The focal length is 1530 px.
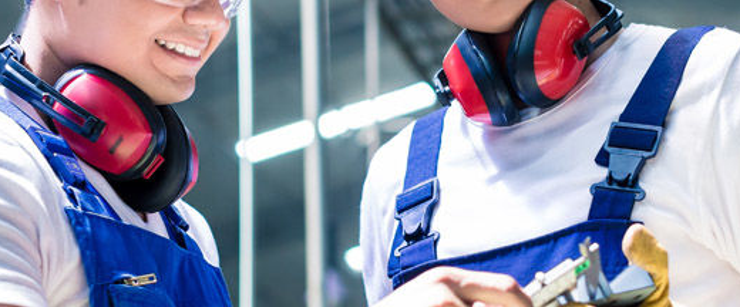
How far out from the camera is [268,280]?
14989 mm

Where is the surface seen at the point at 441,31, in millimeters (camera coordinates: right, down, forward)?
(538, -910, 11518)

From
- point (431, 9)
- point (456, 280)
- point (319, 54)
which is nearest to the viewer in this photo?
point (456, 280)

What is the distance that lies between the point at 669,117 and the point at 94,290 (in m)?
0.76

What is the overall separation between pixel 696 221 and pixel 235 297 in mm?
12876

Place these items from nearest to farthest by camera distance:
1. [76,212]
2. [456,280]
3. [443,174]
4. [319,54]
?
[456,280] < [76,212] < [443,174] < [319,54]

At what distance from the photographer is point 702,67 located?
6.52 feet

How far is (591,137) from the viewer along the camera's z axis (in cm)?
205

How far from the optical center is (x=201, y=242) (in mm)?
2217

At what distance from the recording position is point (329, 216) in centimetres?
727

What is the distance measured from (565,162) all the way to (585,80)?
0.52ft

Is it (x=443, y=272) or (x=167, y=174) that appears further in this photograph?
(x=167, y=174)

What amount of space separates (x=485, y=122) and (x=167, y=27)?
18.5 inches

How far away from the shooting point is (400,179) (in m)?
2.27

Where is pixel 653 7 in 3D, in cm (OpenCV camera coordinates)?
(239, -123, 1298)

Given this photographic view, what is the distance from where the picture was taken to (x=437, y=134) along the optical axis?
7.39 feet

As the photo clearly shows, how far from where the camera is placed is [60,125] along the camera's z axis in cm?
192

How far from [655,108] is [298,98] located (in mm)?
9569

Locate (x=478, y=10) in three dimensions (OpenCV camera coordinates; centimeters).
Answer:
(16, -21, 221)

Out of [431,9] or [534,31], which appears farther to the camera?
[431,9]

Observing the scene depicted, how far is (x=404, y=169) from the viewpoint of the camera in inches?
89.3

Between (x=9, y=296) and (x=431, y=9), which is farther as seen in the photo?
(x=431, y=9)

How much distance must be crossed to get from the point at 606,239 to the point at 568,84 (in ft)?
0.91
